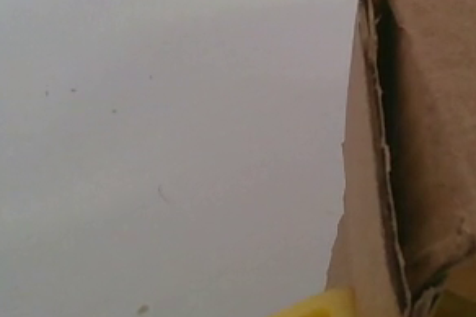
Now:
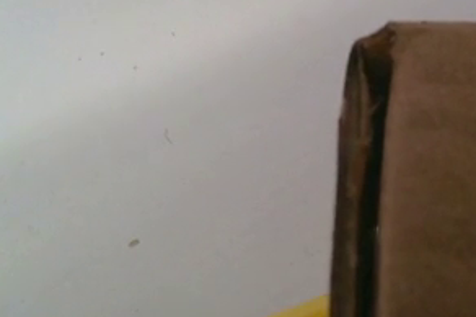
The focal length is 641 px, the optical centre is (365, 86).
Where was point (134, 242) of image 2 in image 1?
[138, 307]
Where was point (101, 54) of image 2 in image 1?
[67, 90]
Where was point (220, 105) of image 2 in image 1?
[208, 161]
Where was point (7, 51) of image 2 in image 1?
out of view
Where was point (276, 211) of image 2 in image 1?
[279, 277]
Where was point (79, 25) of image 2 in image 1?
[33, 50]
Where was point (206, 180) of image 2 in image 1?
[204, 242]
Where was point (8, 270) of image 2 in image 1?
out of view
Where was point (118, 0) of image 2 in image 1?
[76, 27]
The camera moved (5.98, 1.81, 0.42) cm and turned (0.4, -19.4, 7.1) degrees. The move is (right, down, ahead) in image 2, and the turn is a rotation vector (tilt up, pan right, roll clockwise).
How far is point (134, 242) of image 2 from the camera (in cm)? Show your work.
Same point in image 1: (138, 307)
Lens distortion: small
With the camera's turn undone = (138, 307) rotated by (-0.4, 19.4, -7.1) degrees = (390, 313)
Shift in x = 390 − 134 = 256 px
Pixels from centre = 390 − 365 = 25 px
Depth = (focal length × move right − pixels from centre × move ahead) / shift = (641 × 5.98 − 25 × 0.42) / 256 = (3833.18 − 10.5) / 256 = 3822.68 / 256 = 14.9 cm
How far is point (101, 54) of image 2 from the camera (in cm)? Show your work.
Same point in image 1: (67, 90)
Lens distortion: small
With the camera's turn undone = (67, 90) rotated by (-0.4, 19.4, -7.1) degrees = (305, 115)
Shift in x = 305 − 101 = 204 px
Pixels from centre = 305 − 365 = -60 px
Depth = (focal length × move right − pixels from centre × move ahead) / shift = (641 × 5.98 − (-60) × 0.42) / 204 = (3833.18 − (-25.2)) / 204 = 3858.38 / 204 = 18.9 cm
